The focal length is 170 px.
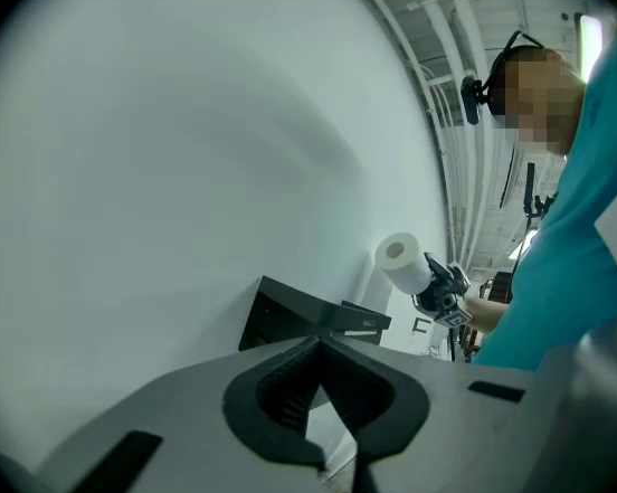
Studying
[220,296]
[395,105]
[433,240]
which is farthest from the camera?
[433,240]

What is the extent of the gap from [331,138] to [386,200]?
0.823ft

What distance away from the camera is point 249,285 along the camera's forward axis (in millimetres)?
182

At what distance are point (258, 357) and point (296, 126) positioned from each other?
0.26 meters

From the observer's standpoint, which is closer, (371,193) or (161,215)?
(161,215)

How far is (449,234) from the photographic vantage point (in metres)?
2.21

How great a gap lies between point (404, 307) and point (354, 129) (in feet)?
2.42

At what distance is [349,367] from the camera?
0.239 ft

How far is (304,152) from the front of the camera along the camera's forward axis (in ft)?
0.74

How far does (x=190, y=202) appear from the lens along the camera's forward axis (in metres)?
0.14

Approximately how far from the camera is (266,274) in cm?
19.7

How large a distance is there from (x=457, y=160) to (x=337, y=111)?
5.597 feet

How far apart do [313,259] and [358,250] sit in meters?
0.13

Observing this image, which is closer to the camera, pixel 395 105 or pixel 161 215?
pixel 161 215

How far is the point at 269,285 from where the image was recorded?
0.17 meters

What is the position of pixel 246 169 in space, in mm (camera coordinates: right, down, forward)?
(-68, -84, 171)

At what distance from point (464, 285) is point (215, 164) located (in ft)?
1.63

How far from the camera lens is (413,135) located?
65.8 cm

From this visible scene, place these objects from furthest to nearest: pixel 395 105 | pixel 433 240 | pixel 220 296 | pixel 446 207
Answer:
pixel 446 207 → pixel 433 240 → pixel 395 105 → pixel 220 296

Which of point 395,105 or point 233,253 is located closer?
point 233,253

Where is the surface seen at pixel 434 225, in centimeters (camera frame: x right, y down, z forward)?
(99.4, -18.0, 114.3)

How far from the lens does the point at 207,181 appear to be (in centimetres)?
14.5

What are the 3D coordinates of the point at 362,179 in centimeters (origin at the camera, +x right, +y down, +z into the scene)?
(11.4, -14.5, 33.8)
